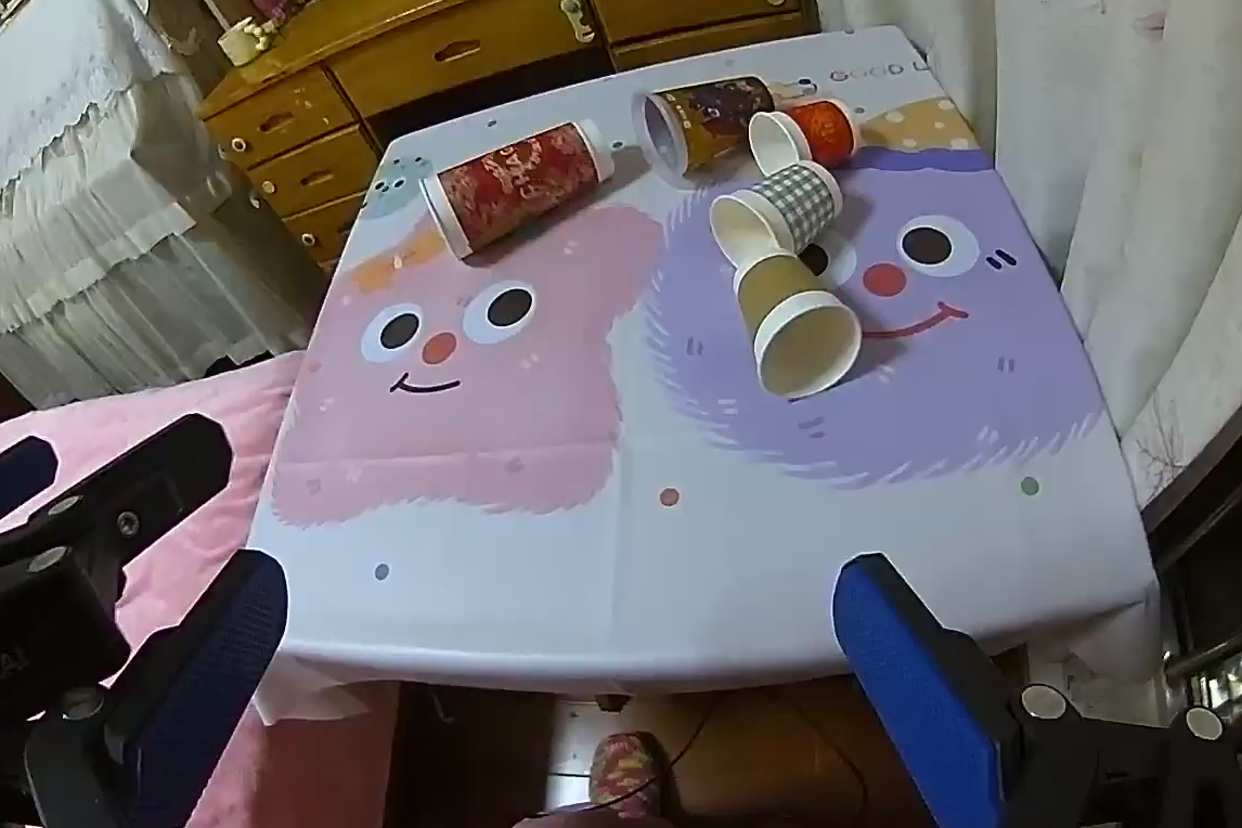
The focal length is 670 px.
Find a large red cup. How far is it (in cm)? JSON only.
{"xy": [517, 182], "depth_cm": 60.2}
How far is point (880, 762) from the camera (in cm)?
82.5
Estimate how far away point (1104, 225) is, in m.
0.32
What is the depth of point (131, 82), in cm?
129.0
